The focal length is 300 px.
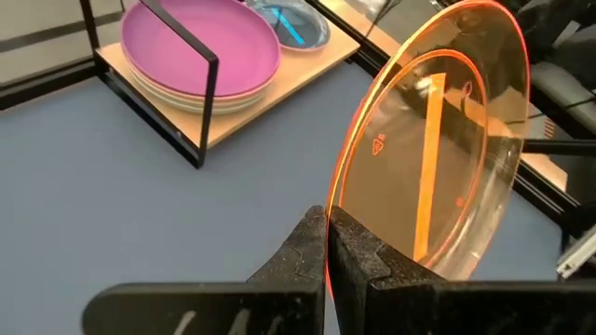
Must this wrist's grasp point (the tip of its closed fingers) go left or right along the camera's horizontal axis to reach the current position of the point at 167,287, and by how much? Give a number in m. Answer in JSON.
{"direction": "left", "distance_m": 0.026}

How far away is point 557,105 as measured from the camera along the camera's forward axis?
721 mm

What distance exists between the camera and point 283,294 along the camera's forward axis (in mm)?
35

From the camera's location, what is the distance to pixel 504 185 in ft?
0.618

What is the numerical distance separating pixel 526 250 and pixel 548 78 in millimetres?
492

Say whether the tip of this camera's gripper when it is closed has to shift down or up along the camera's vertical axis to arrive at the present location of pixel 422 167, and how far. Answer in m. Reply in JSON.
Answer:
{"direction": "up", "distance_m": 0.020}

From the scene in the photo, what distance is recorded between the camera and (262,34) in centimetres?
42.9

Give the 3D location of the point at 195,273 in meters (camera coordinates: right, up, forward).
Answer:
(-0.116, -0.113, 0.330)

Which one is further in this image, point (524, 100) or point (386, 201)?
point (524, 100)

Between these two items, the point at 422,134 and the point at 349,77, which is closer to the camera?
the point at 422,134

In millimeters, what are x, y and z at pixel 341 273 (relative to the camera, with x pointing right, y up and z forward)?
(11, -28, 82)

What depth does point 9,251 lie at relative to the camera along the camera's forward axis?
0.947 feet

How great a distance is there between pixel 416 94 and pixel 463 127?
0.049 metres

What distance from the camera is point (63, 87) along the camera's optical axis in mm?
395

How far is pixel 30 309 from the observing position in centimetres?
27.1

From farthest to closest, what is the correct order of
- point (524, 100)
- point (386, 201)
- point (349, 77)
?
point (349, 77), point (524, 100), point (386, 201)

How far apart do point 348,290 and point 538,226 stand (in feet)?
2.110

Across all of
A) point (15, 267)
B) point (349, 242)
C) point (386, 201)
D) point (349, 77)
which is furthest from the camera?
point (349, 77)

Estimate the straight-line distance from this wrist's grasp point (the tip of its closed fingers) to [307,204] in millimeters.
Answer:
313

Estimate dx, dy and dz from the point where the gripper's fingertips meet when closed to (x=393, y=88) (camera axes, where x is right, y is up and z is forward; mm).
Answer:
(30, 54, 20)

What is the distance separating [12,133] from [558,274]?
815 millimetres

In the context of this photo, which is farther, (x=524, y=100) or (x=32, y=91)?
(x=32, y=91)

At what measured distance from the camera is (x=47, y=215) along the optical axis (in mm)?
314

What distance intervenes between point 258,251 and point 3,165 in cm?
29.5

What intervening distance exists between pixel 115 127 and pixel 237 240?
21.8cm

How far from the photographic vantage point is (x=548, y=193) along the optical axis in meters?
0.588

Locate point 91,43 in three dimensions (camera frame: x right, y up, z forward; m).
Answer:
(-0.266, 0.162, 0.380)
